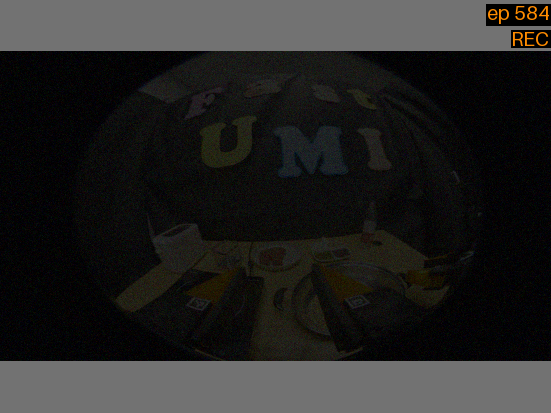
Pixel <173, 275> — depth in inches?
approximately 15 inches
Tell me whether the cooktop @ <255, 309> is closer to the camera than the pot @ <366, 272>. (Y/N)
Y
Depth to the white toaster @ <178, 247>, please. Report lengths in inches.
approximately 17 inches
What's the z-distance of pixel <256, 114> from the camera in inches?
approximately 25 inches
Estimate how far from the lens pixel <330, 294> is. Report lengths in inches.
approximately 3 inches
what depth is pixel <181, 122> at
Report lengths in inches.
approximately 25 inches
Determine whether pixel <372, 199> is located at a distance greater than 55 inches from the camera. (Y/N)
N
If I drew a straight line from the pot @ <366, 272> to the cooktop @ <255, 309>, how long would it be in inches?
approximately 13 inches
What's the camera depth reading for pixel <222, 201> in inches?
approximately 28 inches
